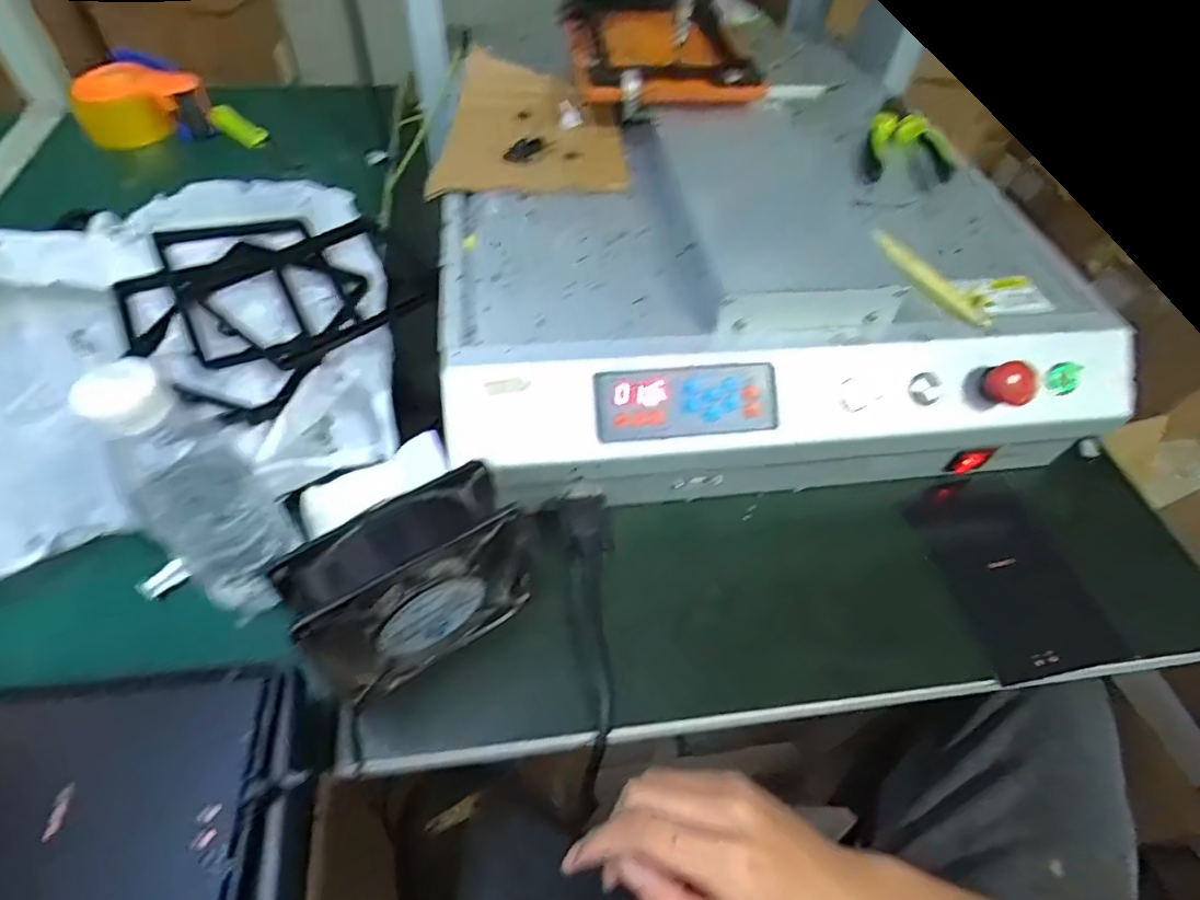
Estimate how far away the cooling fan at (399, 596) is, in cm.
34.2
